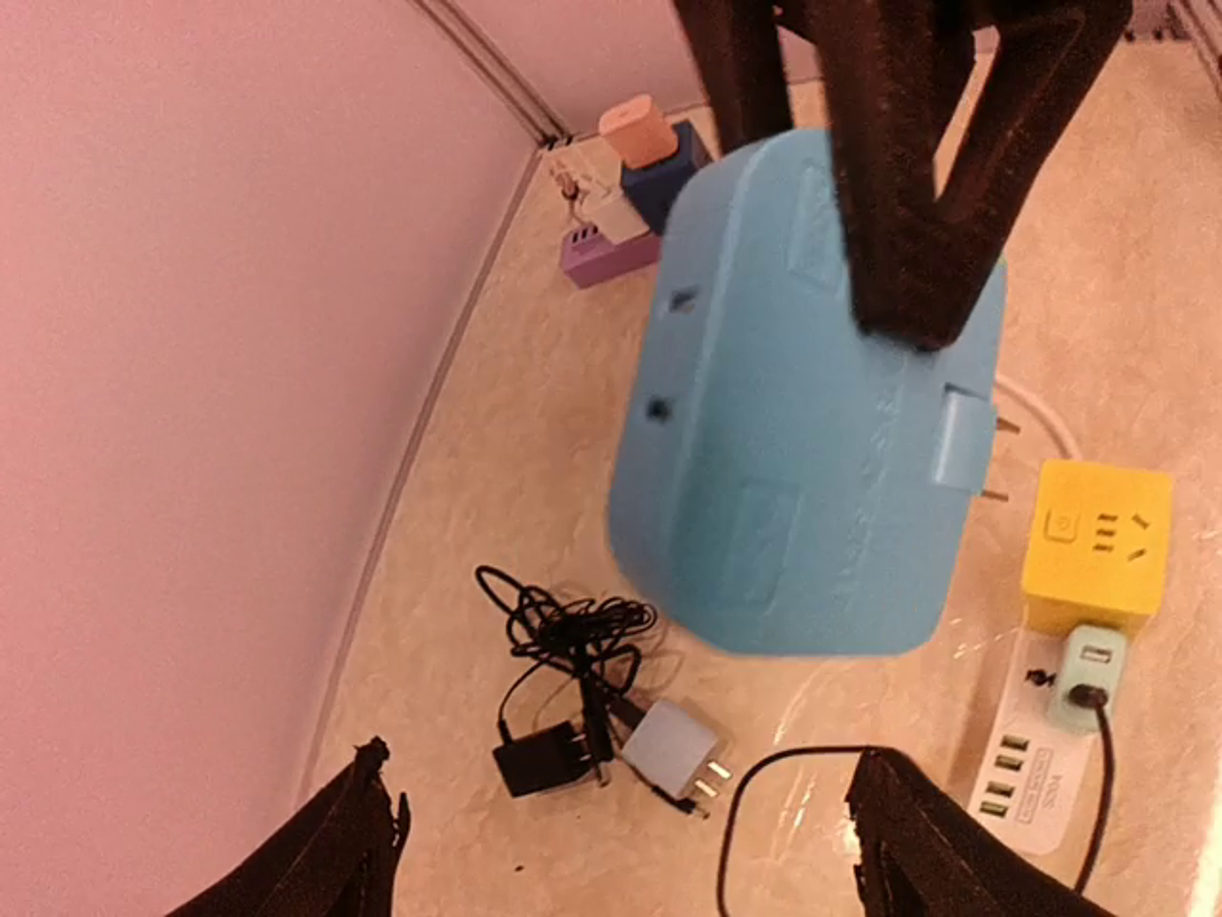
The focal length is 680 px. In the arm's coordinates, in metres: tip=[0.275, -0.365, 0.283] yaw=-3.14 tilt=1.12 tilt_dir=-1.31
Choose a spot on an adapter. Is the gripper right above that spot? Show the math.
Adapter: at (802, 411)
Where the gripper would land: (874, 821)
Error right in the picture ≈ 0.041 m (measured parallel to the ground, though from here the point appears left of the landing spot)
Error up in the picture ≈ 0.035 m
Picture right, in the arm's axes = (cos(yaw), sin(yaw)) = (cos(-3.14), sin(-3.14)) = (-1.000, -0.002)
Picture up, in the arm's axes = (-sin(yaw), cos(yaw)) = (0.002, -1.000)
Move = error right × picture right + error up × picture up = 0.041 × (-1.000, -0.002) + 0.035 × (0.002, -1.000) = (-0.041, -0.035) m
Target = tip + move = (0.275, -0.365) + (-0.041, -0.035) = (0.234, -0.400) m
Distance to move = √((-0.041)² + (-0.035)²) = 0.054 m
Lined up (within 0.02 m)? 0.054 ≥ 0.02, so no
